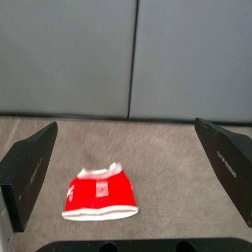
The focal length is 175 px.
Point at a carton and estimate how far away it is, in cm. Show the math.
Location: (100, 197)
Edges: (66, 201), (132, 187)
Apparent size = √((132 − 66)² + (201 − 187)²) = 67 px
Real size ≈ 15.7 cm
Distance from the camera = focal length × real size / apparent size = 175 × 15.7 / 67 = 41.0 cm
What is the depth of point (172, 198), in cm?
43.4
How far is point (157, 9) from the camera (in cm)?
41.7
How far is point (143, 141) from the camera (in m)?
0.548
